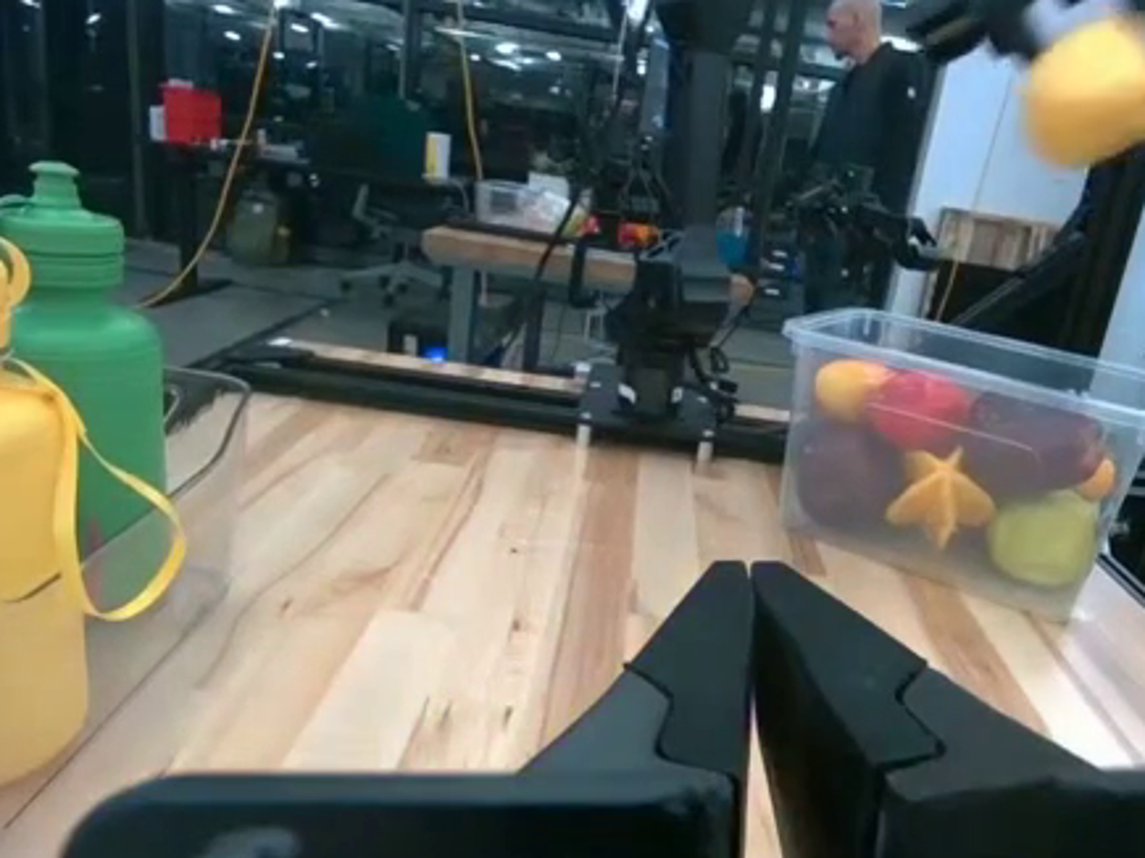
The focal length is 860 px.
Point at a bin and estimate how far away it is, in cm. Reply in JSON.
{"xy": [969, 432], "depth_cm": 55.1}
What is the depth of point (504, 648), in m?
0.43
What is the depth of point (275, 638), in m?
0.41
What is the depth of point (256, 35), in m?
4.17
